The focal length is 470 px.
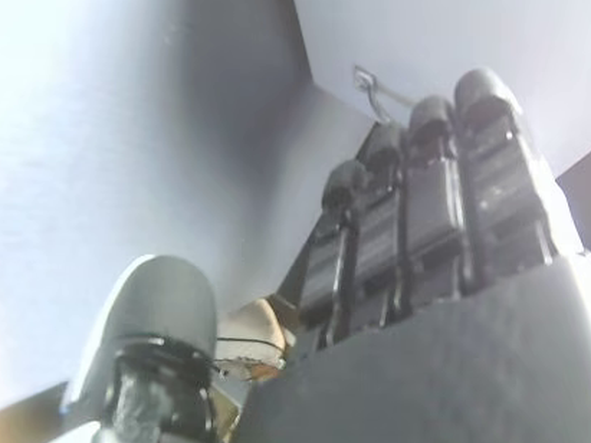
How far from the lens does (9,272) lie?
30.4 cm

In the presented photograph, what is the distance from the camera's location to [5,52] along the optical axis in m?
0.229

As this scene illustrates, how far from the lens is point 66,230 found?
0.327 meters

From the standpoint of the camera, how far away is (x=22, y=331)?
34.4 centimetres

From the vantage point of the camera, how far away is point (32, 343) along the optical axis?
0.362 m

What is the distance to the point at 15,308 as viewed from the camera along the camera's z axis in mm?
325

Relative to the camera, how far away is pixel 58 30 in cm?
24.4

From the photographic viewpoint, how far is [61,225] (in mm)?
318

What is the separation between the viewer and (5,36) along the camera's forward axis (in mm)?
225
